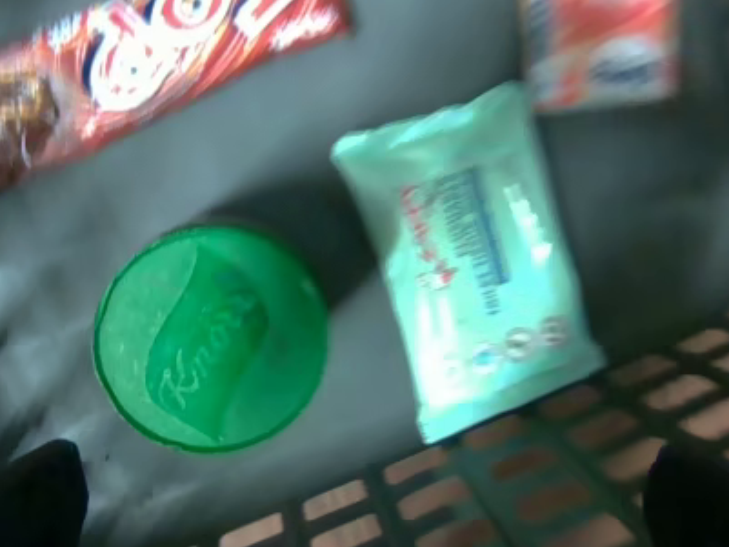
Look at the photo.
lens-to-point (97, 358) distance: 16.2 cm.
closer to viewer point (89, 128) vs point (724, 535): Point (724, 535).
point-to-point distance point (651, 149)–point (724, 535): 23.3 cm.
